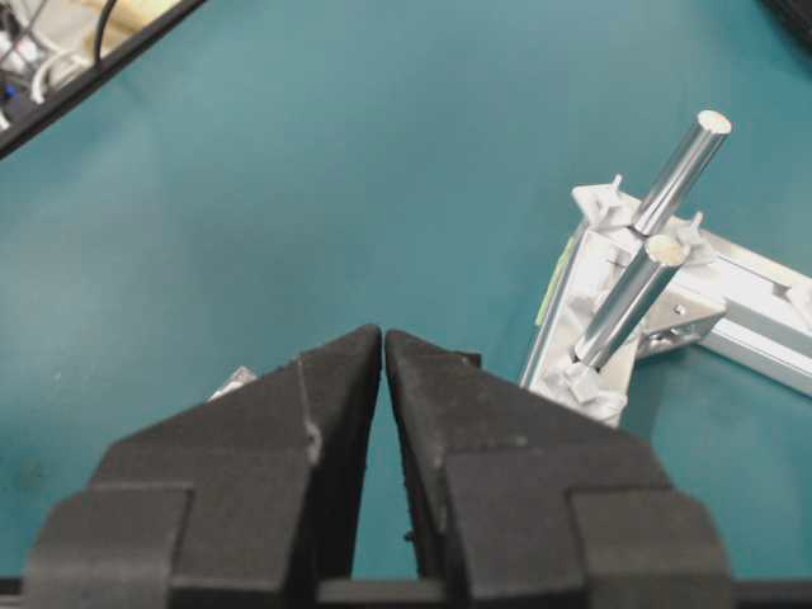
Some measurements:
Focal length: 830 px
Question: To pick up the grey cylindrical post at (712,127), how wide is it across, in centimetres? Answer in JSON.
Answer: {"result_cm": 1.1}

